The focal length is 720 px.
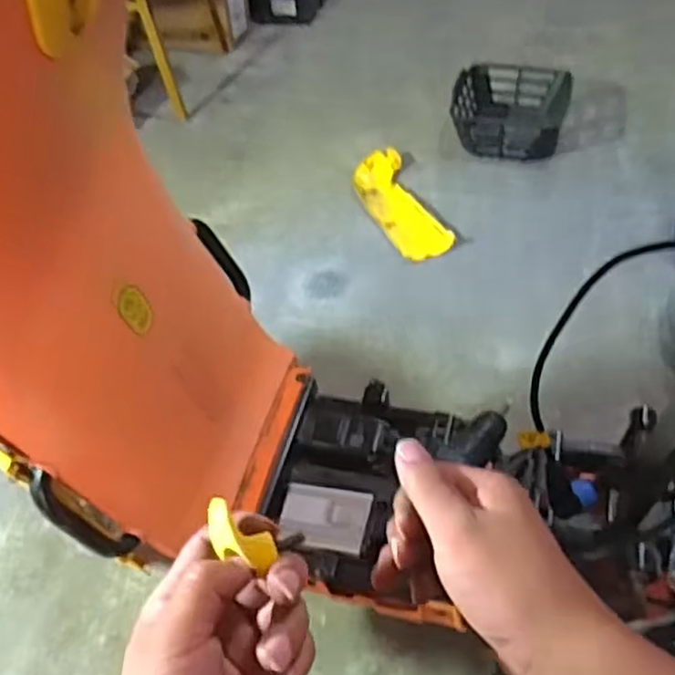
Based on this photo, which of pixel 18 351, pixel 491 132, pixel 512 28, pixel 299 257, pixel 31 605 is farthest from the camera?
pixel 512 28

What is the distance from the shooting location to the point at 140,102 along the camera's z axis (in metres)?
1.970

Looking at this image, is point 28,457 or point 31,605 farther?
point 31,605

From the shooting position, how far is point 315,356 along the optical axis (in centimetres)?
124.5

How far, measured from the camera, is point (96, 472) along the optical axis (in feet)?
2.048

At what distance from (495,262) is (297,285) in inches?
15.42

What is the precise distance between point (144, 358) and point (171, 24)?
1.800 meters

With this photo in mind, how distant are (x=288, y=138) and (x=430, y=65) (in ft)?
1.861

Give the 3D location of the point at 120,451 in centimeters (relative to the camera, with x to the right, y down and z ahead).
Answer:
(-19.4, 10.2, 64.2)

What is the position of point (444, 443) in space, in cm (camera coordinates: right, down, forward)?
(11.5, 11.4, 77.0)

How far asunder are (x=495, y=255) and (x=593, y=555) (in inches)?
33.10

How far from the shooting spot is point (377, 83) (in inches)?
83.01

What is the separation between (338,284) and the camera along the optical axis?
1413 millimetres

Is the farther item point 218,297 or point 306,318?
point 306,318

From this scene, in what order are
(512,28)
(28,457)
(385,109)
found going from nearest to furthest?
(28,457), (385,109), (512,28)

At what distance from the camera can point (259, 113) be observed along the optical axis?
79.95 inches

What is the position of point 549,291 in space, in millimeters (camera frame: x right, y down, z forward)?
(390, -85, 1318)

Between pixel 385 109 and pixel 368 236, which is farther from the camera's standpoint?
pixel 385 109

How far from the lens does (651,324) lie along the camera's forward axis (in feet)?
4.067

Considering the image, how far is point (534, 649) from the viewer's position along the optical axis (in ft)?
1.010

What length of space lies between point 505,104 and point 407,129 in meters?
0.279

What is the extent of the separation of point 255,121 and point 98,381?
152.7cm

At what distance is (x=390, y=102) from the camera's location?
2015 mm
